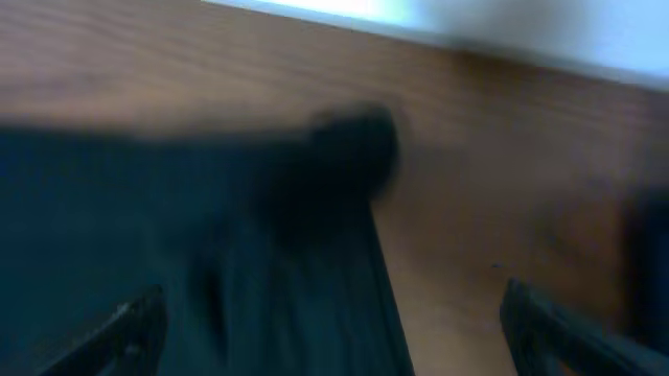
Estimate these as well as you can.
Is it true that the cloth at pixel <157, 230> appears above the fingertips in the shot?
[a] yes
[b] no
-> [a]
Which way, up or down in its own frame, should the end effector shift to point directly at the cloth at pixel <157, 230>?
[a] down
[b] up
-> [a]
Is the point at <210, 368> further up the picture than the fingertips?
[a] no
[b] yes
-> [a]
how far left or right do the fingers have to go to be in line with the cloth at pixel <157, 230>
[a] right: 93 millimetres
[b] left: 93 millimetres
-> [b]
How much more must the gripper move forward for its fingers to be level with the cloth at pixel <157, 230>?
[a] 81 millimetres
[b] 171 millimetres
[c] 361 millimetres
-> [a]
